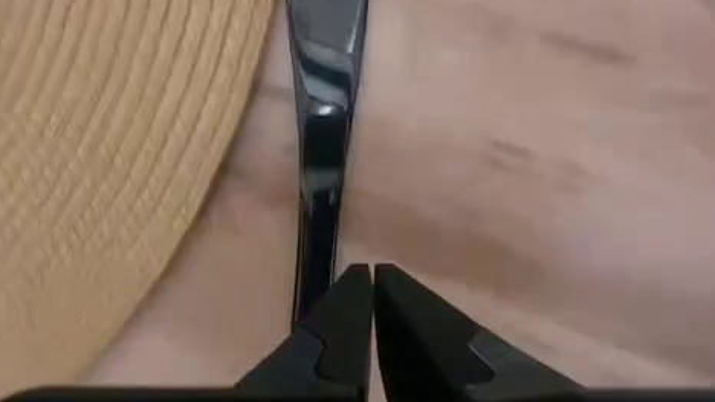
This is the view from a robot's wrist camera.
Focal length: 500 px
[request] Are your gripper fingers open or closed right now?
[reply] My gripper fingers look closed, with their tips almost touching.
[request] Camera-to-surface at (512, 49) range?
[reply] 133 millimeters
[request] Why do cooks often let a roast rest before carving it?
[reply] Resting helps the meat hold on to its juices, so less runs out when it is cut.
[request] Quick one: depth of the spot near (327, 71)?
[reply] 129 millimeters
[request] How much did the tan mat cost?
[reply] I can't tell what the mat cost from a photo.
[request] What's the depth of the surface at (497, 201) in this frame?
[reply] 137 millimeters
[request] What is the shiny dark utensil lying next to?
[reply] It is lying next to a round, tan woven mat.
